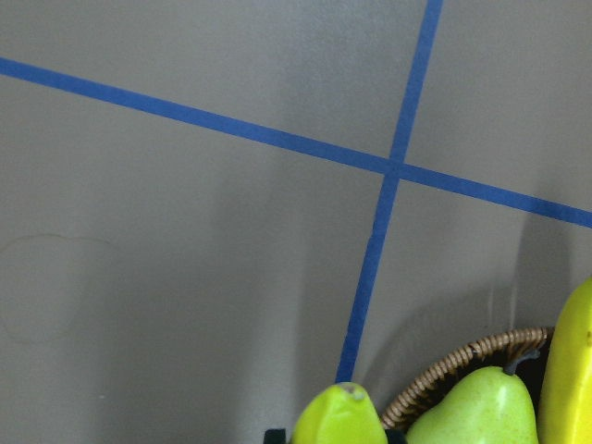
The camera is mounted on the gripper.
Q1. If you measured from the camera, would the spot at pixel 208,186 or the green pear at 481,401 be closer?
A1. The green pear at 481,401 is the nearer one.

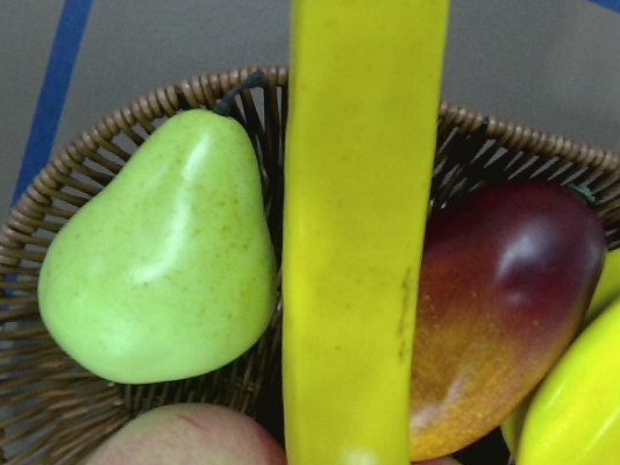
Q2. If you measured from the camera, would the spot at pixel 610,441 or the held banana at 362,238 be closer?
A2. The held banana at 362,238 is the nearer one.

